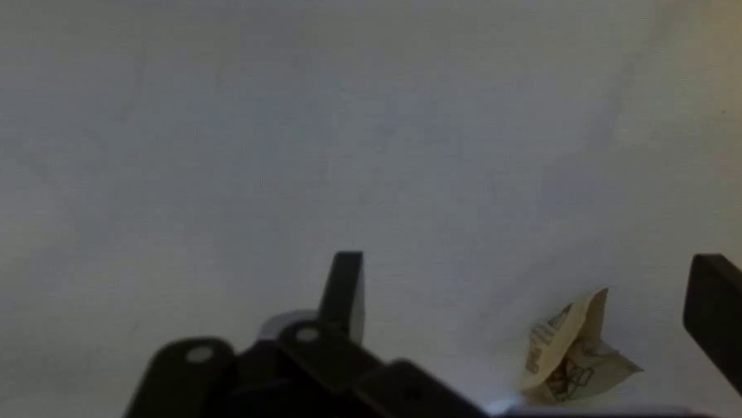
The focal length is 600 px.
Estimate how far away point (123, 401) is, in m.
0.206
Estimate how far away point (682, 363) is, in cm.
25.0
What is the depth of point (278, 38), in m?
0.180
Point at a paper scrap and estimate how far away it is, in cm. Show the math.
Location: (579, 363)
Endpoints: (553, 314), (588, 398)
Span in the image = √((588 − 553)² + (398 − 314)²) = 91 px
Actual span ≈ 3.2 cm
Distance from the camera = focal length × actual span ÷ span in the image = 600 × 3.2 ÷ 91 = 21.1 cm
